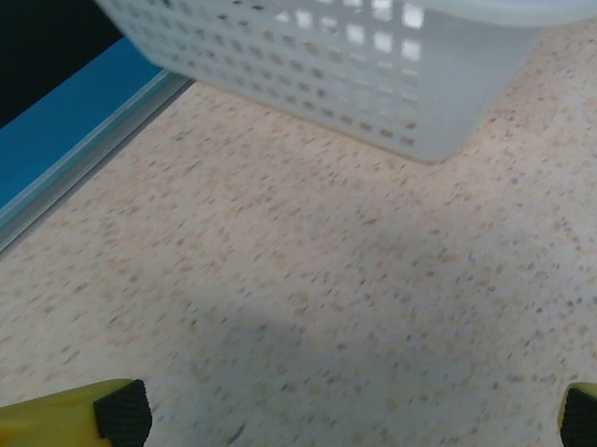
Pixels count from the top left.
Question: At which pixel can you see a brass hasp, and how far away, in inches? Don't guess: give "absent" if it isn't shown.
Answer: absent

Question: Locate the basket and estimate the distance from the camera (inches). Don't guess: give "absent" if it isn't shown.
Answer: x=356, y=89, 7.0 inches

